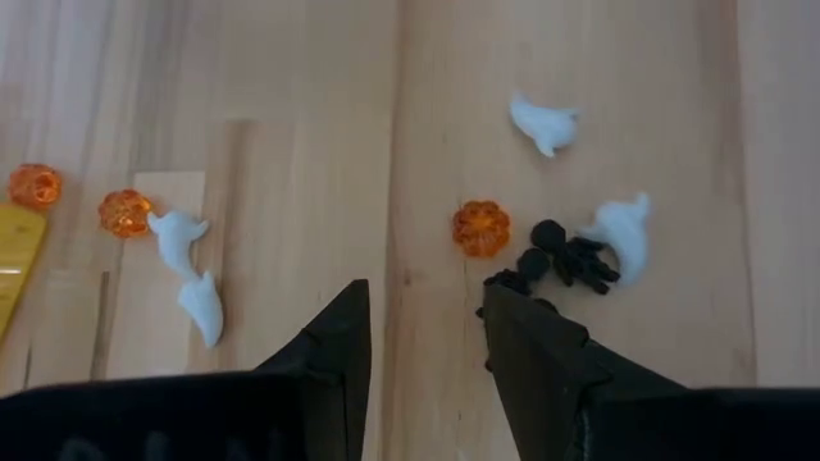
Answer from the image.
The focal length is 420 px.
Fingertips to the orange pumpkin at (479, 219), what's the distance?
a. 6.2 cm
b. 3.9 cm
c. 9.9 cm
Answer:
a. 6.2 cm
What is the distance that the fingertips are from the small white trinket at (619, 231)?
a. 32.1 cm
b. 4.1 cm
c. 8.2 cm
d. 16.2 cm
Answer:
c. 8.2 cm
